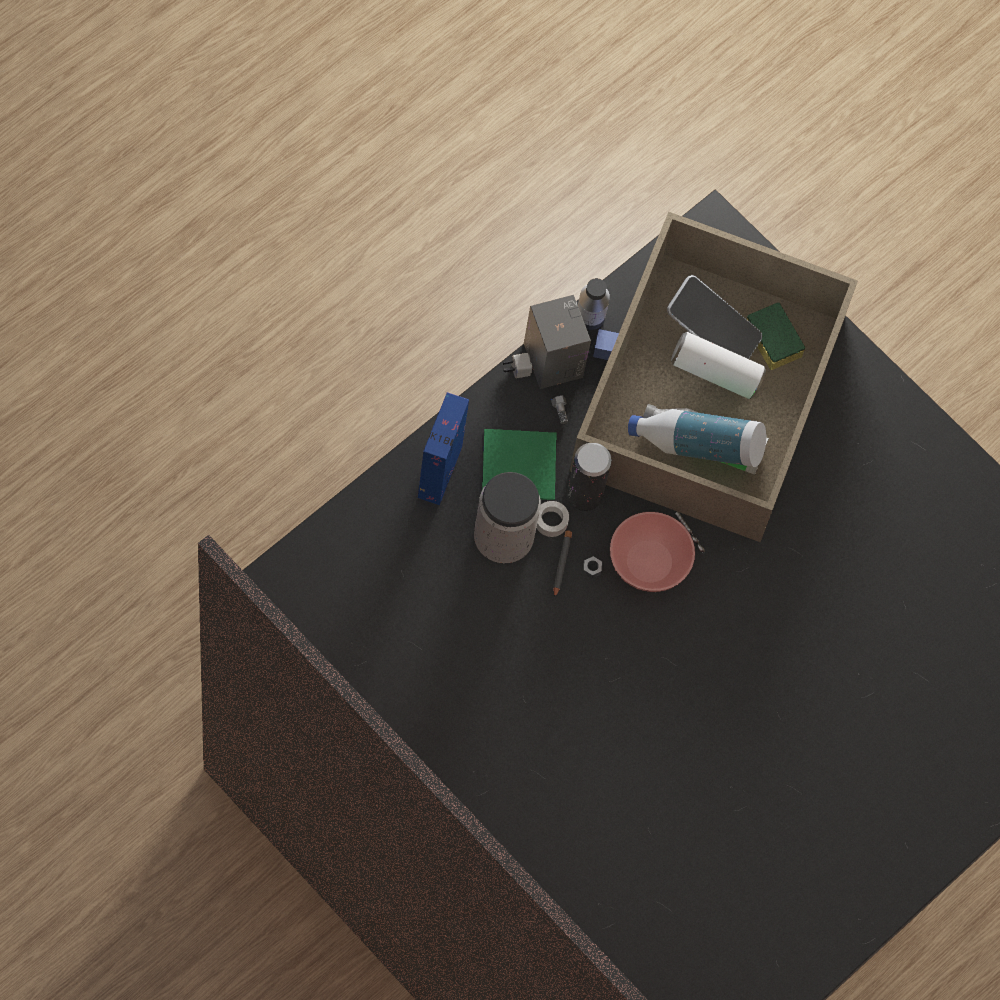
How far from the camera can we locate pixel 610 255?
6.09 m

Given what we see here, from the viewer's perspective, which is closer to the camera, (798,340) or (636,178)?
(798,340)

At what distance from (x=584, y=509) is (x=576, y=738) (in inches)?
13.87

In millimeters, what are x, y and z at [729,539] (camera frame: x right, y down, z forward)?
(337, 58, 5039)

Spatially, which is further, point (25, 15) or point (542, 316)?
point (25, 15)

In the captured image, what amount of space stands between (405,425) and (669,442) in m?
1.03

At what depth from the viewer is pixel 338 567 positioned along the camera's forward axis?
4.98 m

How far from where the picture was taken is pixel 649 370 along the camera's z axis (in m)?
5.14

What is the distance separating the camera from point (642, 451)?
508.2cm

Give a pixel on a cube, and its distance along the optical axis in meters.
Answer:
(605,344), 5.116 meters

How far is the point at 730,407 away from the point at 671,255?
0.859 ft

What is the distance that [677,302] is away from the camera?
16.644 feet

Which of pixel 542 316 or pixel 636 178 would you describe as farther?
pixel 636 178

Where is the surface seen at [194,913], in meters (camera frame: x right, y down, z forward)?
(-0.495, 0.669, 5.557)

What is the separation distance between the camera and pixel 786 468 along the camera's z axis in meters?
4.96

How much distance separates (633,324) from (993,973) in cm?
129.9

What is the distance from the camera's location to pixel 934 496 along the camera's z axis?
5090mm

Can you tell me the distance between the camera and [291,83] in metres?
6.18

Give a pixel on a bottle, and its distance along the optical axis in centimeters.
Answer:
[703,436], 495.7 centimeters
